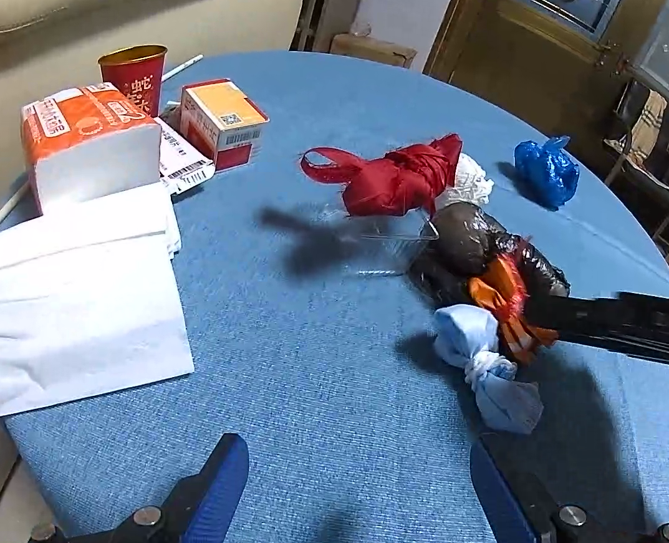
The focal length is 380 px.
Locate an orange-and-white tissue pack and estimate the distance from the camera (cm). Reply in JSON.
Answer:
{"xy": [90, 144], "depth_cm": 18.7}

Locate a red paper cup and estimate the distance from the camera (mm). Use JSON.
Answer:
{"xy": [133, 78], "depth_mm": 289}

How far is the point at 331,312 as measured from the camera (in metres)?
0.224

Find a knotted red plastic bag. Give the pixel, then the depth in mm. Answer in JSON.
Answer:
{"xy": [408, 175], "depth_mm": 213}

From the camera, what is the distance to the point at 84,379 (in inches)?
6.06

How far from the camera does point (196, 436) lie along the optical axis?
0.514ft

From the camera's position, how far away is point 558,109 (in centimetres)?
219.7

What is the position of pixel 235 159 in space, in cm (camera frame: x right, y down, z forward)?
(-8.2, -9.6, 30.5)

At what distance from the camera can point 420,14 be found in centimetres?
207.9

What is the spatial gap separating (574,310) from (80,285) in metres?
0.257

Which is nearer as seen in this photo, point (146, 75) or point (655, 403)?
point (655, 403)

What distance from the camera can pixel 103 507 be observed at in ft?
0.398

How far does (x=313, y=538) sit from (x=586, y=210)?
20.37 inches

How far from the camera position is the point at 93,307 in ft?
0.542

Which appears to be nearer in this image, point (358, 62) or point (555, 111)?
point (358, 62)

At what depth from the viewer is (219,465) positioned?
0.089m

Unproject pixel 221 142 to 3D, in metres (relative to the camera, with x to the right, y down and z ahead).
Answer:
(-0.087, -0.103, 0.279)

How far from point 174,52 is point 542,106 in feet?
8.373

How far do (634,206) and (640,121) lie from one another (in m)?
0.709

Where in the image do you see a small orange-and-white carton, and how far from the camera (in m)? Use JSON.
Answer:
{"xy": [224, 122], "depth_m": 0.275}

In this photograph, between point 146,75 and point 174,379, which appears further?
point 146,75

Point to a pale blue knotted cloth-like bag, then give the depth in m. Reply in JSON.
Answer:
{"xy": [489, 362], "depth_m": 0.190}
